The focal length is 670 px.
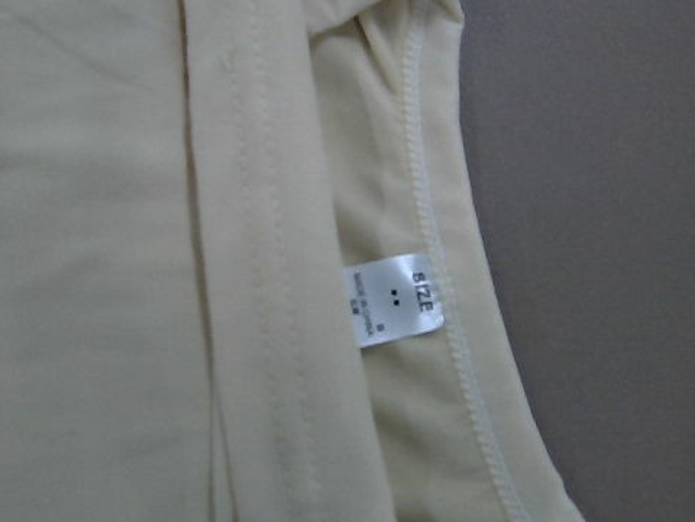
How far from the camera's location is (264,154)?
6.79 inches

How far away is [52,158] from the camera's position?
6.54 inches

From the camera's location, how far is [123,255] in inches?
6.55

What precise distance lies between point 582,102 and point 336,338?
9.9cm

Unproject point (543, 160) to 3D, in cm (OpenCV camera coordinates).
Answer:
(5.5, -2.8, 18.7)

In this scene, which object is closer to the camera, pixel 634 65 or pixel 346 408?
pixel 346 408

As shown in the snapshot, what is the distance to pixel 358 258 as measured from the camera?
6.85 inches

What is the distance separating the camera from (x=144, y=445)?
0.160 metres

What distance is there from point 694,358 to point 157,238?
0.484ft

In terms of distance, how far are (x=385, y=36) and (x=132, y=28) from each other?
2.65 inches

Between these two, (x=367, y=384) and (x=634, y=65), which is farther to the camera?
(x=634, y=65)

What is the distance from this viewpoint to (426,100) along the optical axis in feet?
0.585

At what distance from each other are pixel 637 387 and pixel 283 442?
0.096 meters

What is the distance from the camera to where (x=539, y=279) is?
0.183 meters

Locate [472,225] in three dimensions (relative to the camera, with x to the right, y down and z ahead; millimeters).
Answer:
(33, -9, 174)

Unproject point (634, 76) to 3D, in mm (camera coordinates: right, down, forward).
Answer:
(85, -54, 194)

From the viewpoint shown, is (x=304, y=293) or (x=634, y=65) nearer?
(x=304, y=293)

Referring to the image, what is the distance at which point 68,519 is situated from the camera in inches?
6.12

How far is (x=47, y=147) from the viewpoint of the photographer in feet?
0.545

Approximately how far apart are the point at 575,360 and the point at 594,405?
0.041ft

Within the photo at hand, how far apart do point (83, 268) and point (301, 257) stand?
0.175 ft
